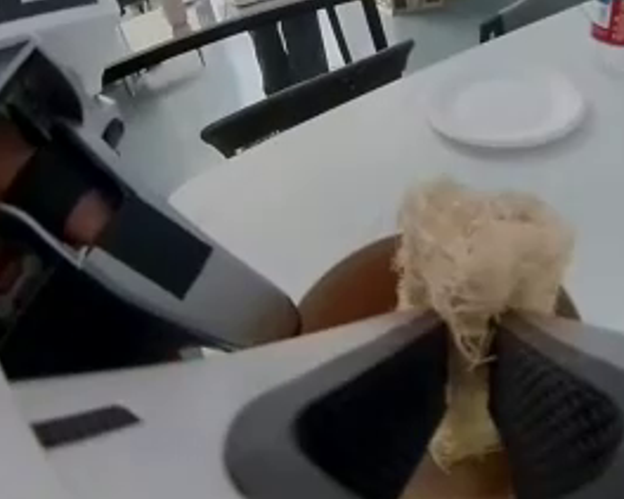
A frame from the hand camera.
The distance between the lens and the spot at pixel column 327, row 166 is 29.4 centimeters.
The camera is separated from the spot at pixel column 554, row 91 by 24.9 centimeters.
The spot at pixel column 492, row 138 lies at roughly 23.5 centimeters from the camera.
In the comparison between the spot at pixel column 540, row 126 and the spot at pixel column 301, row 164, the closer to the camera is the spot at pixel column 540, row 126.
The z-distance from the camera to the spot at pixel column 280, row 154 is 32.5 centimeters.
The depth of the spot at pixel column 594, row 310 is 14.9 centimeters.
